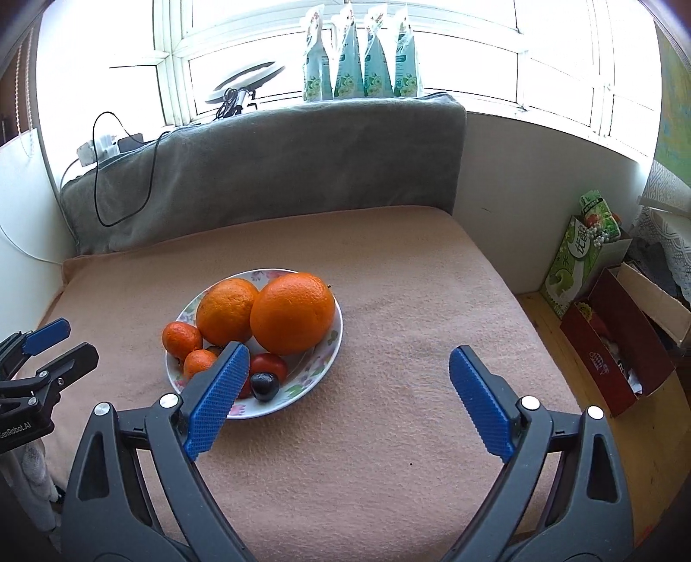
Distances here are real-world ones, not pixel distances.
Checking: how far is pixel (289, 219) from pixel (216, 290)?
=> Taking depth into account, pixel (289, 219) and pixel (216, 290) are 22.7 centimetres apart.
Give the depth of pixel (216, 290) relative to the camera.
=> Looking through the camera, pixel (216, 290) is about 21.9 centimetres away.
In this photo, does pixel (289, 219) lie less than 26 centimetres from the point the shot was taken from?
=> no
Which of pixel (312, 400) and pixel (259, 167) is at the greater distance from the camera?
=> Of pixel (312, 400) and pixel (259, 167), the one sitting further away is pixel (259, 167).
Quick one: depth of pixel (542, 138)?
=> Pixel (542, 138) is at a depth of 34.9 centimetres.
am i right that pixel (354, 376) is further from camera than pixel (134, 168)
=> no
